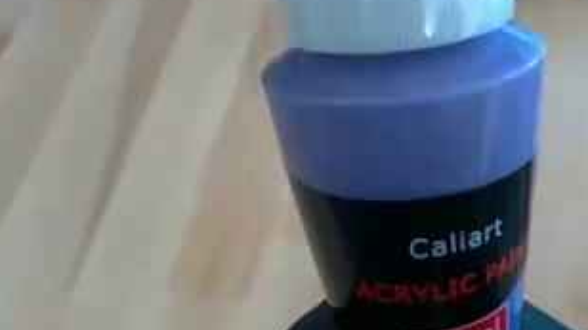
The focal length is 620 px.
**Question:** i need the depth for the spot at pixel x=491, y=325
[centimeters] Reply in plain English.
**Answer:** Looking through the camera, the spot at pixel x=491, y=325 is about 7.4 centimeters away.

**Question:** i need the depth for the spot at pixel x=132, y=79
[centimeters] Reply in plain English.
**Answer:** Looking through the camera, the spot at pixel x=132, y=79 is about 39.2 centimeters away.

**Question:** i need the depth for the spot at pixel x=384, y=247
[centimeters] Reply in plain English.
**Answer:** Looking through the camera, the spot at pixel x=384, y=247 is about 6.8 centimeters away.

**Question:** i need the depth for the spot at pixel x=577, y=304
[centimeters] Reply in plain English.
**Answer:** Looking through the camera, the spot at pixel x=577, y=304 is about 34.0 centimeters away.

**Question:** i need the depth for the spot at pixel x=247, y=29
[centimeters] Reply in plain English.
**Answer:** Looking through the camera, the spot at pixel x=247, y=29 is about 42.3 centimeters away.

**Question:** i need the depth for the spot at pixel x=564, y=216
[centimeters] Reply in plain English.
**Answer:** Looking through the camera, the spot at pixel x=564, y=216 is about 37.0 centimeters away.

